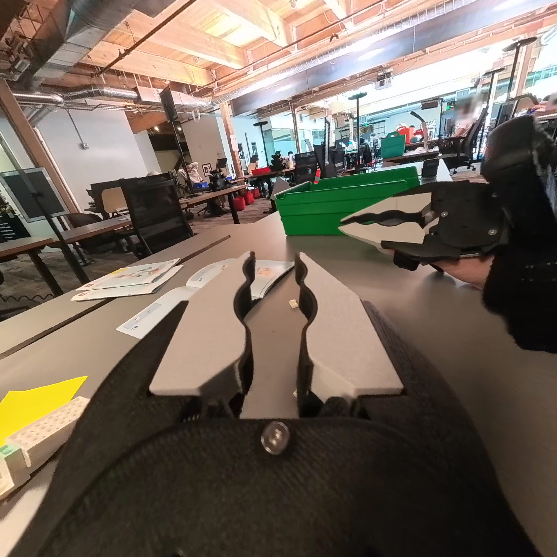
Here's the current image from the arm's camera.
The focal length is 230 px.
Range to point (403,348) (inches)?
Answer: 3.0in
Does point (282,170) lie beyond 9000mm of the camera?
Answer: nope
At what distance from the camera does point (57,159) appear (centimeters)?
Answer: 498.8cm
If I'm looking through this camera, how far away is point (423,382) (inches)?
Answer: 2.6in
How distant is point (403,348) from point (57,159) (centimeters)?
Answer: 729.6cm
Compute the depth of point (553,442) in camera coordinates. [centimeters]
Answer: 13.3cm
